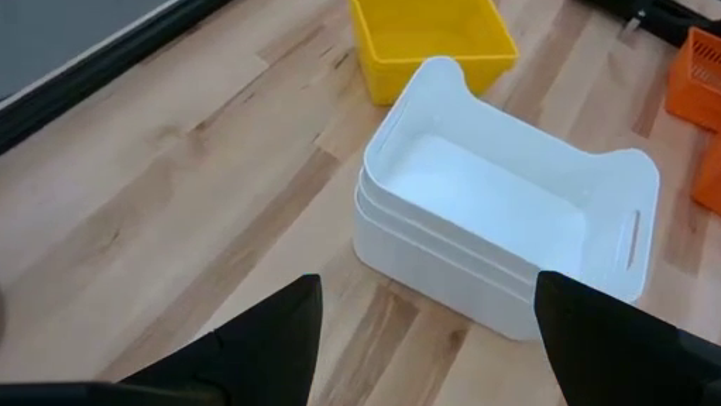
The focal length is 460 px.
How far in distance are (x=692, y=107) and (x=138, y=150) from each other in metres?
0.635

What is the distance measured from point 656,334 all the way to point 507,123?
326 millimetres

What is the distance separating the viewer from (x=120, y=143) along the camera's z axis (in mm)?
415

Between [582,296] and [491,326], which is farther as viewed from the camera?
[491,326]

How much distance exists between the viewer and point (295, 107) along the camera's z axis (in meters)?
0.469

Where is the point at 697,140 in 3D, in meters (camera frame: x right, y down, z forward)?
(0.429, -0.080, 0.555)

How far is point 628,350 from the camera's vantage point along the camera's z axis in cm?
6.9

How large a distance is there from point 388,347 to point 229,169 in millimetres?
209

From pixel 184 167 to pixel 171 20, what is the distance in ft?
0.573

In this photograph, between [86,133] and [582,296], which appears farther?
[86,133]

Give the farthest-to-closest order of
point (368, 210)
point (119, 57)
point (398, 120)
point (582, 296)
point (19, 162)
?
point (119, 57) → point (19, 162) → point (398, 120) → point (368, 210) → point (582, 296)

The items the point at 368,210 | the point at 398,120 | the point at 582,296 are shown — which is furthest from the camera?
the point at 398,120

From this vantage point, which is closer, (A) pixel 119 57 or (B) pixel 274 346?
(B) pixel 274 346

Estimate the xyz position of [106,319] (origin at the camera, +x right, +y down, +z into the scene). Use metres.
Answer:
(-0.183, 0.084, 0.336)

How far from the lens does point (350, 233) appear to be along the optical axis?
0.405m

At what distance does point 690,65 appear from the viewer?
54.6 cm

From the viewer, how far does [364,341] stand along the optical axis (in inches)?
14.03

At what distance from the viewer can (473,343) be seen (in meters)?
0.368

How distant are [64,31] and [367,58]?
1.661 metres

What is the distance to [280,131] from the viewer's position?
449mm

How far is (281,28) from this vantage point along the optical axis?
52.4cm

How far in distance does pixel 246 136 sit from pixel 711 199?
19.85 inches

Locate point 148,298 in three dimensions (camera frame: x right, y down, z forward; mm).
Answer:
(-158, 72, 348)
